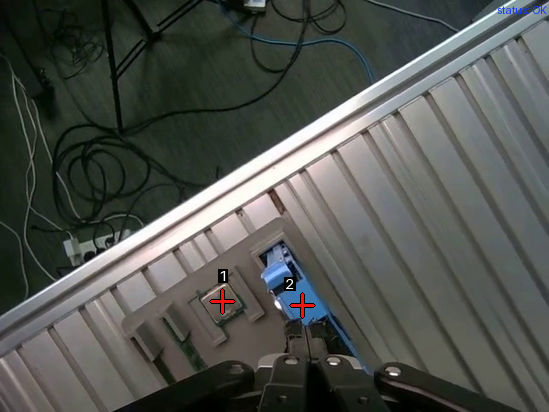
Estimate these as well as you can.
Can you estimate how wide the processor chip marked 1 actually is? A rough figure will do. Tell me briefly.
Best guess: 3 cm.
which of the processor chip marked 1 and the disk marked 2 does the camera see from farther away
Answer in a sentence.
The more distant is the processor chip.
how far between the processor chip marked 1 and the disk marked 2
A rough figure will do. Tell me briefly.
Around 16 cm.
